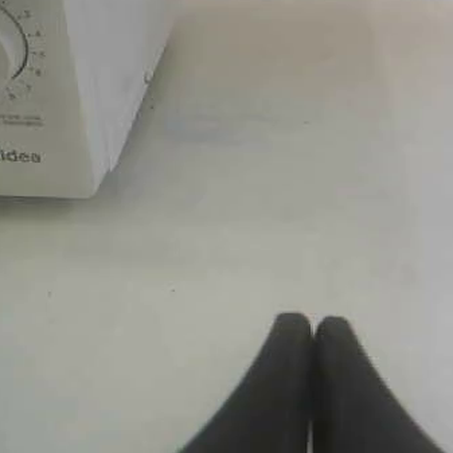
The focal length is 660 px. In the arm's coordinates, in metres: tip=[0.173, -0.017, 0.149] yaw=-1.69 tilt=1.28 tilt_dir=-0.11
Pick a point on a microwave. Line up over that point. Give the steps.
Microwave: pixel (28, 2)
Spot straight below the gripper: below the picture
Offset right in the picture ≈ -0.129 m
Offset up in the picture ≈ 0.218 m
Picture right, in the arm's axes = (cos(yaw), sin(yaw)) = (cos(-1.69), sin(-1.69)) = (-0.119, -0.993)
Picture up, in the arm's axes = (-sin(yaw), cos(yaw)) = (0.993, -0.119)
Move = offset right × picture right + offset up × picture up = -0.129 × (-0.119, -0.993) + 0.218 × (0.993, -0.119) = (0.232, 0.102) m
Goal = tip + move = (0.173, -0.017) + (0.232, 0.102) = (0.405, 0.085) m
Distance to move = √(0.232² + 0.102²) = 0.253 m
Already lined up (within 0.02 m)? 0.253 ≥ 0.02, so no
